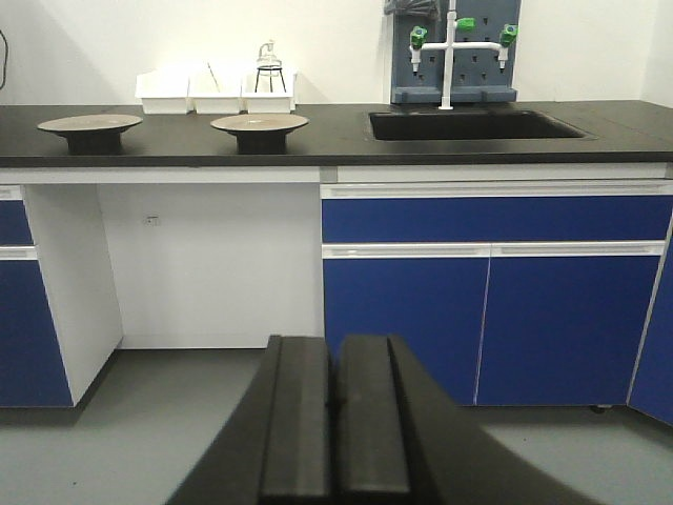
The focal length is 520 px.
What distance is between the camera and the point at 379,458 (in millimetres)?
79

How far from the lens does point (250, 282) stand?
1.649 m

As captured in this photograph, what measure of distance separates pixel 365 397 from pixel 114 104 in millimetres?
1953

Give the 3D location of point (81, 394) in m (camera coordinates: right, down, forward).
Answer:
(-0.709, 0.435, 1.452)

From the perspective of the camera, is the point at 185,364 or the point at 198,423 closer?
the point at 198,423

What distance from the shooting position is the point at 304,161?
3.688 feet

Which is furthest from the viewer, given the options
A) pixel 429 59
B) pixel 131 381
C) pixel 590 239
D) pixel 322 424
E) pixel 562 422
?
pixel 429 59

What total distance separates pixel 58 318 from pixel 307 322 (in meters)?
0.718

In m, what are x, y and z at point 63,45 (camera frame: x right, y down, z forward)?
(-0.912, -0.636, 1.744)

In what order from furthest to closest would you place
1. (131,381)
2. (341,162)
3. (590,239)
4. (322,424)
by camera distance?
(131,381), (590,239), (341,162), (322,424)

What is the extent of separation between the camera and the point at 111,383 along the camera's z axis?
1.604 m

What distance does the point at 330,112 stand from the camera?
1634 mm

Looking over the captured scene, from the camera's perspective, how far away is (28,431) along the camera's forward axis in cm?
142.1

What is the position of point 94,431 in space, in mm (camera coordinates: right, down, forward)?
(-659, 527, 1418)

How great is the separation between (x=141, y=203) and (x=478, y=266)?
38.80 inches

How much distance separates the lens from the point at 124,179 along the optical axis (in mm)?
1146

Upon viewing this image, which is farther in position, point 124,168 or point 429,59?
point 429,59

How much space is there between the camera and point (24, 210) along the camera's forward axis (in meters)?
1.191

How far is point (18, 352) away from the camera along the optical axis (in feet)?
4.362

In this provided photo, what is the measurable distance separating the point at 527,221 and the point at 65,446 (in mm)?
1293

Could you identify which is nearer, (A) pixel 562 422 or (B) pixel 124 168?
(B) pixel 124 168

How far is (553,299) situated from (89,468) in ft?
3.967

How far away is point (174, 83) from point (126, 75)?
16.0 cm
